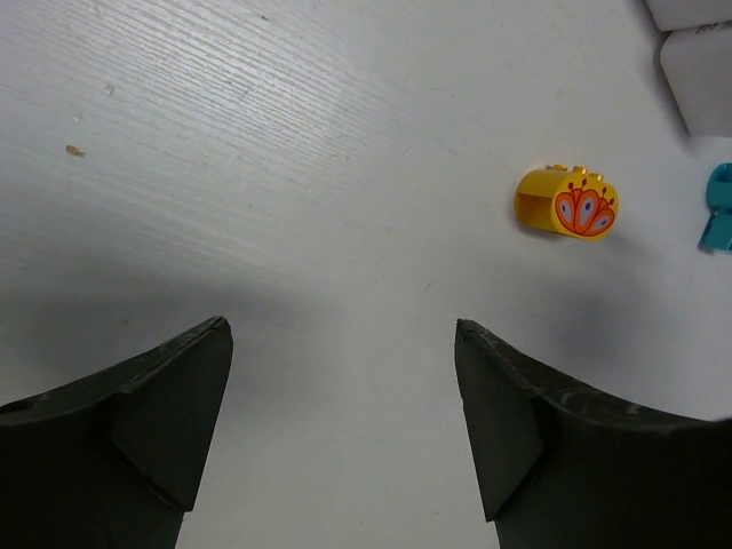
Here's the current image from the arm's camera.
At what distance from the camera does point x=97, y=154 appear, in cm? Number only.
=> 18.9
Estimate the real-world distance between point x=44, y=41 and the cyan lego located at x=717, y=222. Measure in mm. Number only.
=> 497
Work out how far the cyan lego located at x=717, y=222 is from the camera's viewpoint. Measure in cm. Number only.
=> 39.5
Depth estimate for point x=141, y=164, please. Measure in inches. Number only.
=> 7.8
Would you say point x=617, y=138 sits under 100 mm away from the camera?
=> no
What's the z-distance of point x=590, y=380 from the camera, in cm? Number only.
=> 38.9
